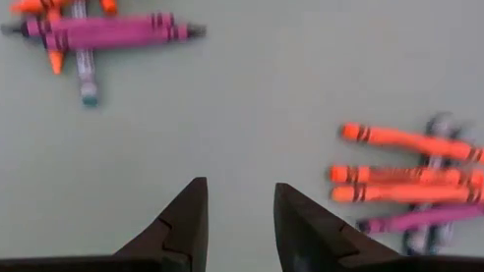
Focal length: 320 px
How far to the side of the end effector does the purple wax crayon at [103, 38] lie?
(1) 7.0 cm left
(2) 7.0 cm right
(1)

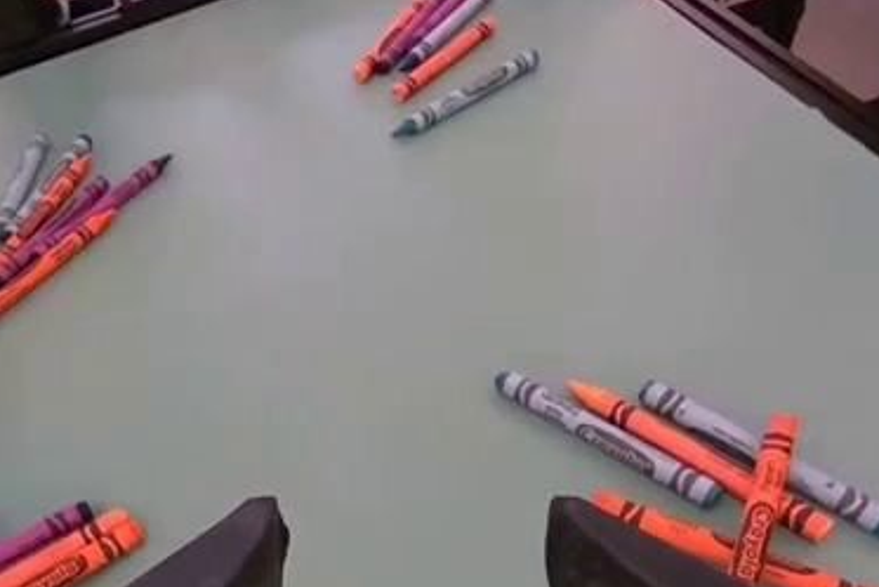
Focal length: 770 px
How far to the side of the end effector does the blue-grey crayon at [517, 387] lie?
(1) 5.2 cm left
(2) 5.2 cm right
(2)

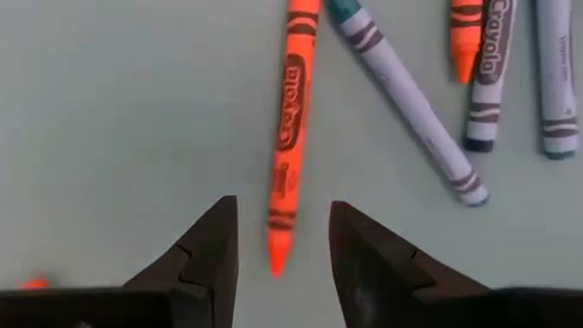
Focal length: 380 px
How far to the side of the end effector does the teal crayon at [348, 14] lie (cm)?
2.0 cm right

